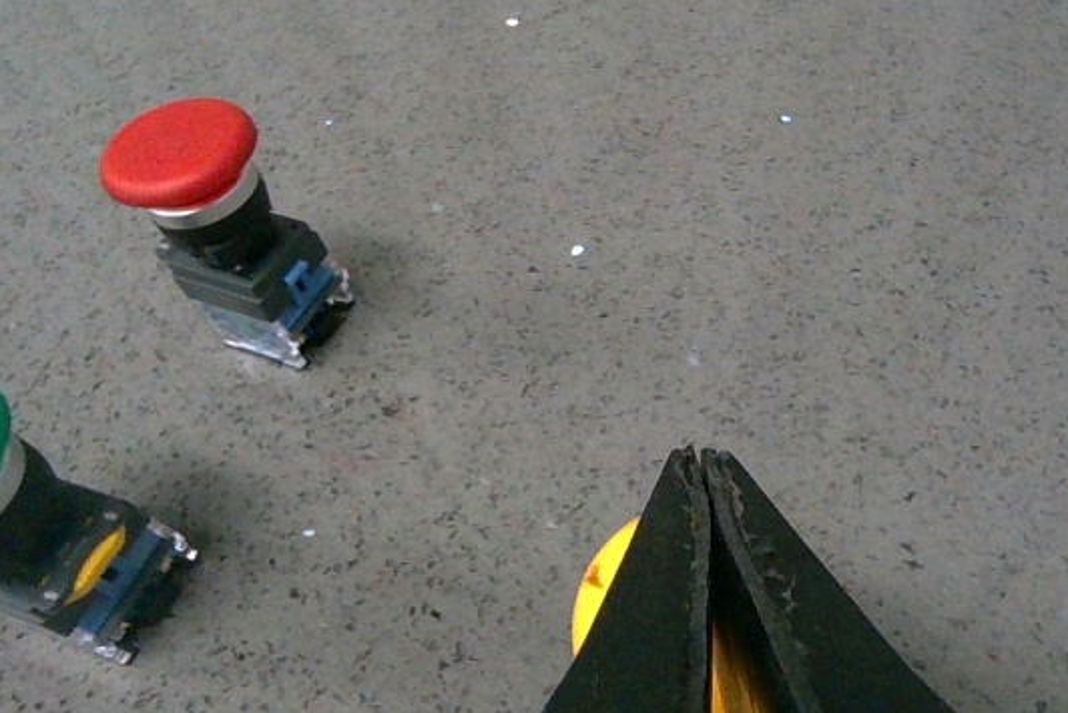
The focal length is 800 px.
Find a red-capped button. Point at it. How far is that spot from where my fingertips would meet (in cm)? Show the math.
Where the fingertips would meet: pixel (669, 474), depth ~ 10.0 cm
Red-capped button: pixel (179, 153), depth ~ 19.4 cm
Forward = object depth - fingertip depth = 19.4 - 10.0 = 9.4 cm
Right of the fingertips ~ -11.2 cm
Down from the fingertips ~ -5.7 cm
Total distance = sqrt(forward**2 + right**2 + down**2) = sqrt(9.4**2 + (-11.2)**2 + (-5.7)**2) = 15.7 cm
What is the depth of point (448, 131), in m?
0.32
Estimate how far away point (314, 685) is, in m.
0.19
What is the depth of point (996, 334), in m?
0.24
